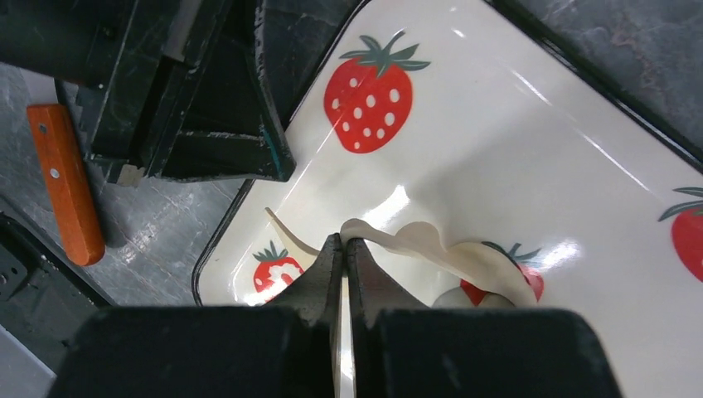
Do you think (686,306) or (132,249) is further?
(132,249)

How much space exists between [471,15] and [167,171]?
6.03 inches

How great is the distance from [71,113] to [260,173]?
15.8 cm

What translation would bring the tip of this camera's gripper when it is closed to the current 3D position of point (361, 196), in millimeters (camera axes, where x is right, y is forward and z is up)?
(8, 62, 20)

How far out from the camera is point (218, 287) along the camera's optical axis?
264mm

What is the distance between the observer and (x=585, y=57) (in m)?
0.163

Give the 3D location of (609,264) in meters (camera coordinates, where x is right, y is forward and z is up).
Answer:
(0.141, 0.192, -0.034)

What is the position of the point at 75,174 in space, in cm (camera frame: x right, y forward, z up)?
(-19.0, 24.6, 1.8)

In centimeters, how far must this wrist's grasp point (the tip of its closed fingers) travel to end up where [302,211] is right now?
8.1

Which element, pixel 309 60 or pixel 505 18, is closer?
pixel 505 18

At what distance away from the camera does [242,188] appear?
230 mm

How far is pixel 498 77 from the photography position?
0.173m

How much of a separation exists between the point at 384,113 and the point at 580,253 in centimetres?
13.1

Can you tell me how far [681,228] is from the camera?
0.178m

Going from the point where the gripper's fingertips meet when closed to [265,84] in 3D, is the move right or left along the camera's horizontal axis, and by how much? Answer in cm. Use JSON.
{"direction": "left", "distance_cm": 3.5}

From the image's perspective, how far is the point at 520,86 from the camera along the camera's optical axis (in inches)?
6.77

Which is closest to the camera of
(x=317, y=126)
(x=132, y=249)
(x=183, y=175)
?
(x=183, y=175)

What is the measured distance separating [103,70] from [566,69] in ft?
0.615

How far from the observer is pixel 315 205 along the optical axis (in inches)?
8.71

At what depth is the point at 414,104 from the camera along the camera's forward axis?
18.7cm

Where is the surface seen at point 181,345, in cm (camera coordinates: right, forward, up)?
(-1.5, 3.2, -1.3)

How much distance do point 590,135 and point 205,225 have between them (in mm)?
236

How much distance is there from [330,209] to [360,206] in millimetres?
19

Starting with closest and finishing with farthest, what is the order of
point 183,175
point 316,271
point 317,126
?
point 316,271 → point 183,175 → point 317,126

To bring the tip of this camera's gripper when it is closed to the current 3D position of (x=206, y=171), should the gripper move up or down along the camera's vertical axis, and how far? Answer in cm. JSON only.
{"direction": "up", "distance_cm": 3.0}

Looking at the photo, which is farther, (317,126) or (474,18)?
(317,126)

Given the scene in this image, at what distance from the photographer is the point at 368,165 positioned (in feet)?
0.670
